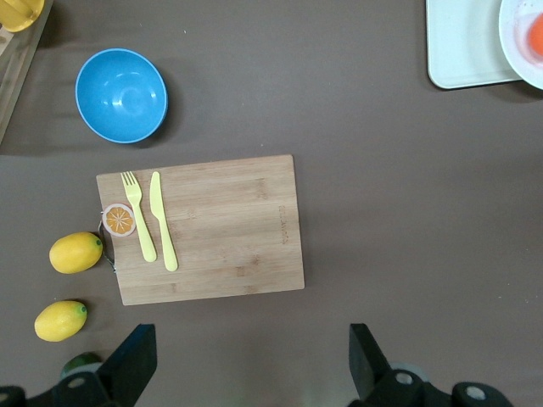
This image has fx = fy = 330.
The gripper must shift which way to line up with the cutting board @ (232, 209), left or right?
left
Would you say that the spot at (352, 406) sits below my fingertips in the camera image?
yes
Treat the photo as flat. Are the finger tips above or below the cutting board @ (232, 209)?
below
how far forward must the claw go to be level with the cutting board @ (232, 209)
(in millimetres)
396
